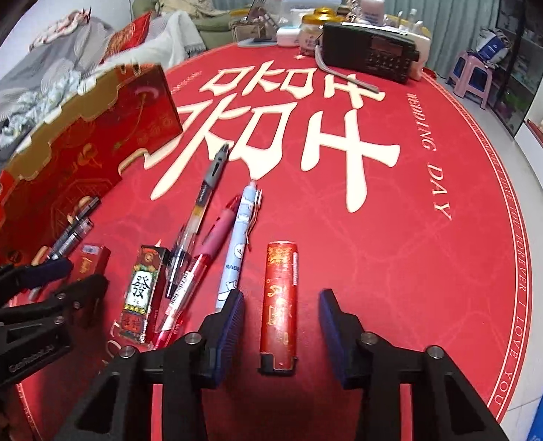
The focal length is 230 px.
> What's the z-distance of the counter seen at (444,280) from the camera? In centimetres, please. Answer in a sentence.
The counter seen at (444,280) appears at a camera distance of 11.9 centimeters.
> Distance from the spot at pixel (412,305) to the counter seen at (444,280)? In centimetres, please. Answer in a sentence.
Taking depth into account, the counter seen at (444,280) and the spot at pixel (412,305) are 3.5 centimeters apart.
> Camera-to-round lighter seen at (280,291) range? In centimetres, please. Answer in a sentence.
The camera sees the round lighter seen at (280,291) at a depth of 11.9 centimeters.
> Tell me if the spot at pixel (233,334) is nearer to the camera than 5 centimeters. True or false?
false
